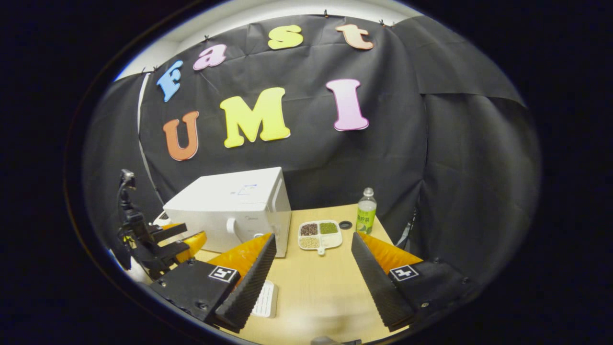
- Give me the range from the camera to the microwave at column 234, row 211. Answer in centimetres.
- The depth is 33.9 centimetres.
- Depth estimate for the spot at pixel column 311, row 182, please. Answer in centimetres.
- About 77.5 centimetres from the camera.
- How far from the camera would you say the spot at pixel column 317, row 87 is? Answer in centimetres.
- About 61.8 centimetres.
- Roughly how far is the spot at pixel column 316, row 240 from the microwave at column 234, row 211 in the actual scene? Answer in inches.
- Somewhere around 12.0 inches.
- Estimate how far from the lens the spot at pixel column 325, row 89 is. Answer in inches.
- 24.3 inches.
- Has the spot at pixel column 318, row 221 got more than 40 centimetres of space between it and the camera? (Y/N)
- Y
